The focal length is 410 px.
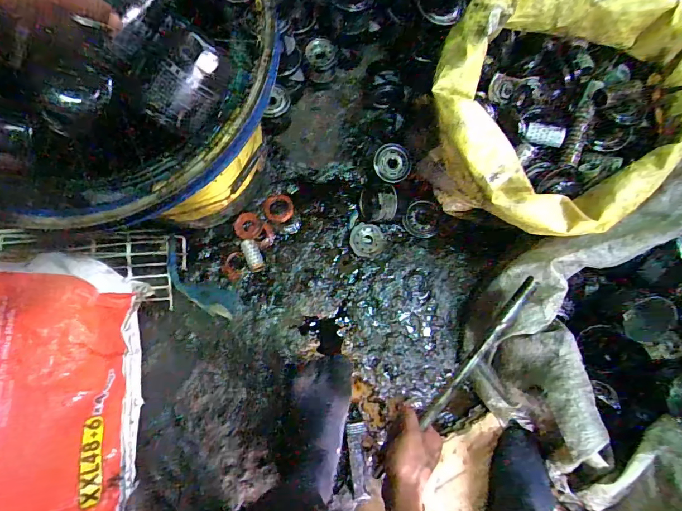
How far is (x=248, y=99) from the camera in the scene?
1.341 ft

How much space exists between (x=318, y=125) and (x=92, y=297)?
1.559ft

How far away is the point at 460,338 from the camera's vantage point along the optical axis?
0.69 metres

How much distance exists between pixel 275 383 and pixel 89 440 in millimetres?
270

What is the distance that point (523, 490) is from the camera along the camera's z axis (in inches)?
24.26

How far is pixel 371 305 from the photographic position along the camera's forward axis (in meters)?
0.72

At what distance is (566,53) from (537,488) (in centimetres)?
64.5

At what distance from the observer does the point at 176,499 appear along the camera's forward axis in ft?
2.11

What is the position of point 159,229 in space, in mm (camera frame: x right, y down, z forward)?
(-304, -45, 693)

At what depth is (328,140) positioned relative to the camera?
77.1cm

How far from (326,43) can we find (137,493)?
2.632 feet

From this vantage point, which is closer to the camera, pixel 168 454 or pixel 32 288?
pixel 32 288

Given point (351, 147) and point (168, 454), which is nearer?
point (168, 454)

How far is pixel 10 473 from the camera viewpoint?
0.44 metres

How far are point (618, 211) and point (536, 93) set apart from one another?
220 millimetres

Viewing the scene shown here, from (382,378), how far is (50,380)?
464mm

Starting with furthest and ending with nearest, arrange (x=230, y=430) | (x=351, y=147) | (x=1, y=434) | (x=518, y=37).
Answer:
1. (x=351, y=147)
2. (x=230, y=430)
3. (x=518, y=37)
4. (x=1, y=434)

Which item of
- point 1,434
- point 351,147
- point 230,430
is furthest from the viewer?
point 351,147

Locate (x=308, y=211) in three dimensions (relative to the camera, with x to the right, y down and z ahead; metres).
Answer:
(-0.058, -0.079, 0.738)

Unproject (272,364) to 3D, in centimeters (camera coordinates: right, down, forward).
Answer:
(-11.6, 18.4, 69.6)

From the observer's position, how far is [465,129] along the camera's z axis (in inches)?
19.99

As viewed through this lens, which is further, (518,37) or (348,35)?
(348,35)

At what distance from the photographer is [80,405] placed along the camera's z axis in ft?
1.60
